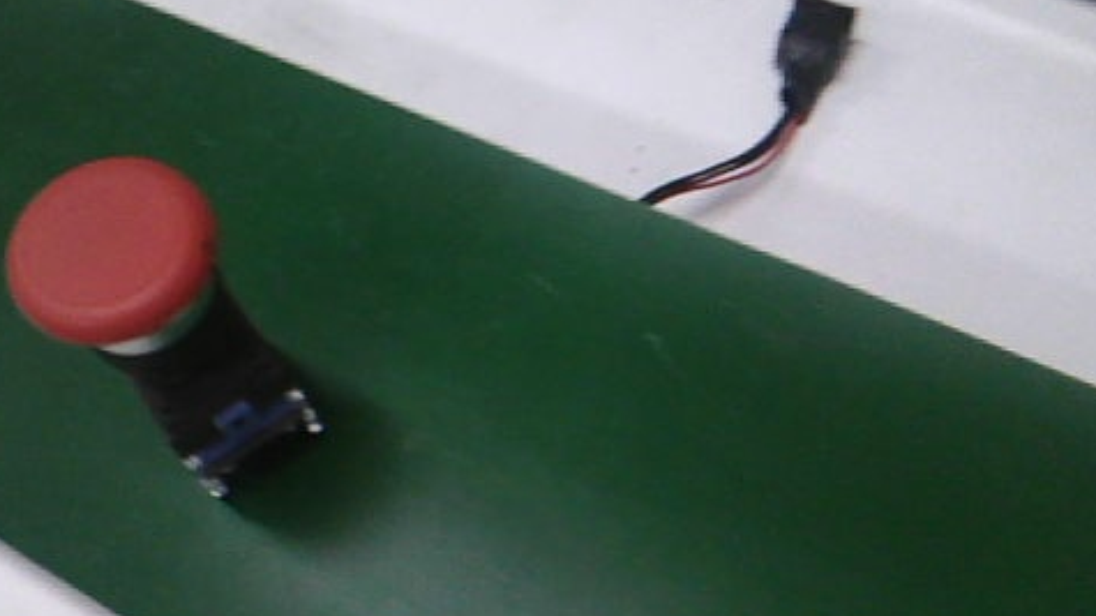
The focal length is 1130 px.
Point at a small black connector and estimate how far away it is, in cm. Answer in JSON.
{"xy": [813, 40], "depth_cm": 35.3}
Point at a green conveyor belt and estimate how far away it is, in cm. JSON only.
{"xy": [635, 460], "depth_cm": 24.9}
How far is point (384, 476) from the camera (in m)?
0.256
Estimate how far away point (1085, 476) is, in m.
0.234
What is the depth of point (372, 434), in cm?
26.0
